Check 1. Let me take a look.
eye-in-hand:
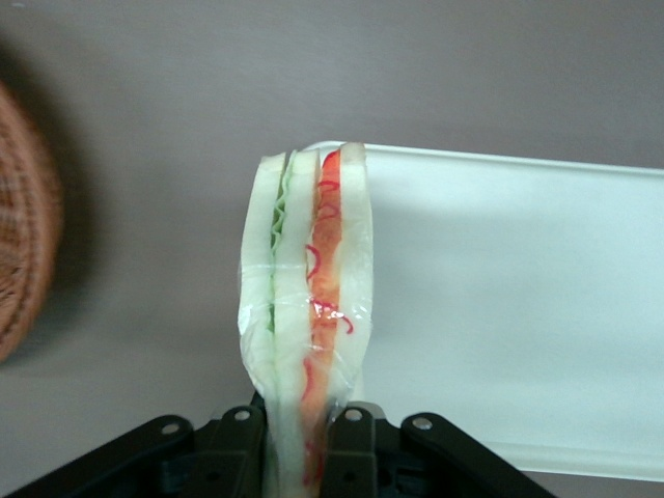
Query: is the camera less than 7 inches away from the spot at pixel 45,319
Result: no
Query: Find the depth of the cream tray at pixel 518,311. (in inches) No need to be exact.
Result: 13 inches
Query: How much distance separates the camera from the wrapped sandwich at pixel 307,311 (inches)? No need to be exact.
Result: 5 inches
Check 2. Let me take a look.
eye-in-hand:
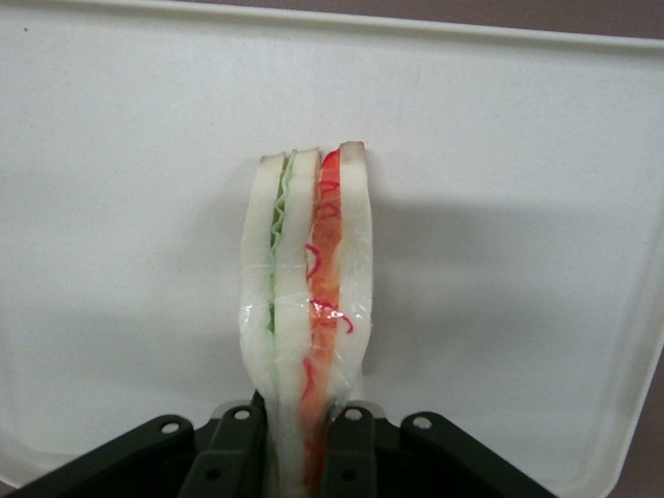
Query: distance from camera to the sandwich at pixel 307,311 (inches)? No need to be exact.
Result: 5 inches
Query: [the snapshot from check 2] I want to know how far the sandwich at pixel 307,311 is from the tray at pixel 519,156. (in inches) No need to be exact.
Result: 5 inches
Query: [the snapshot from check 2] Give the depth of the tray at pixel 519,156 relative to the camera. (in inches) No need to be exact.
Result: 8 inches
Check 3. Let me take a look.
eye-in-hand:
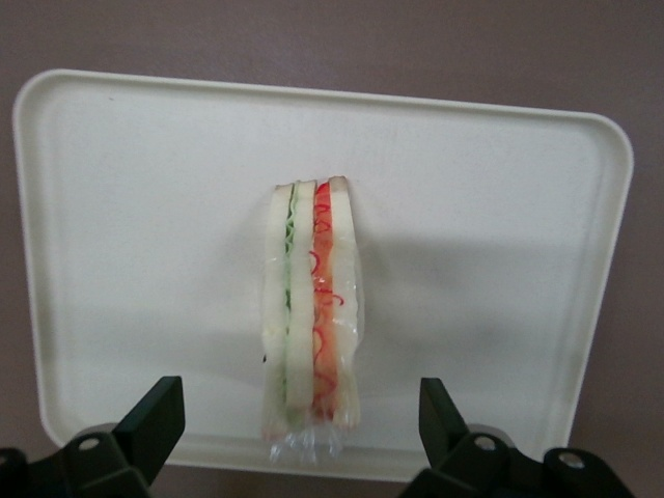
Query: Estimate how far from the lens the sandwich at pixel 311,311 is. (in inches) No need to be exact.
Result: 8 inches
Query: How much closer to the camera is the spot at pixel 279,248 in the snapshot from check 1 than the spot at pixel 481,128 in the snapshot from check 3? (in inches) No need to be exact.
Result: 4 inches
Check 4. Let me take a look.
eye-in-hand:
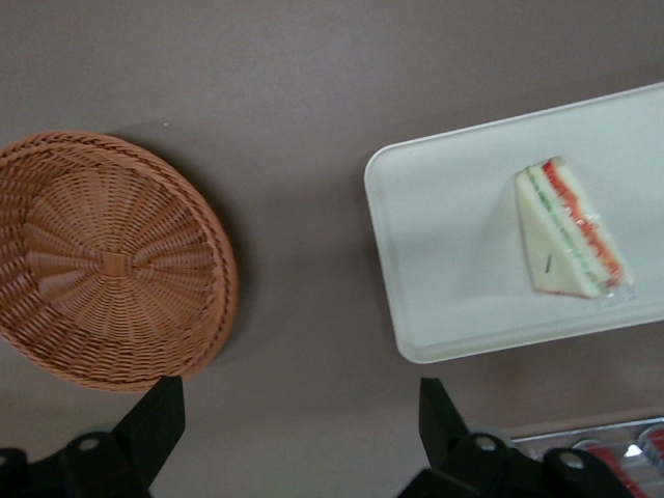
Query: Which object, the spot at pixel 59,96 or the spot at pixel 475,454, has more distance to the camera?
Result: the spot at pixel 59,96
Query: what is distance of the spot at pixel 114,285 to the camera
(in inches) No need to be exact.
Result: 18 inches
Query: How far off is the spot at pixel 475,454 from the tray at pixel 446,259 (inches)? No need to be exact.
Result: 15 inches
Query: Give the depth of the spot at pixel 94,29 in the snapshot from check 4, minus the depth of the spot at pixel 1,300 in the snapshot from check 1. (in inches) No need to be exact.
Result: 3 inches
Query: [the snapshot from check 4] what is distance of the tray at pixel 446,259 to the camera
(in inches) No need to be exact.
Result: 18 inches
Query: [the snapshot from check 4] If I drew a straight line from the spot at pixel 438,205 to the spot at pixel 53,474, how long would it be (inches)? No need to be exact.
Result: 16 inches
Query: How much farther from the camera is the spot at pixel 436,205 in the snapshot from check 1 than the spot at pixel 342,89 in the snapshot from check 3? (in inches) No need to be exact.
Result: 2 inches
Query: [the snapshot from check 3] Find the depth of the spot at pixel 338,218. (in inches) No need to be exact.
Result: 9 inches
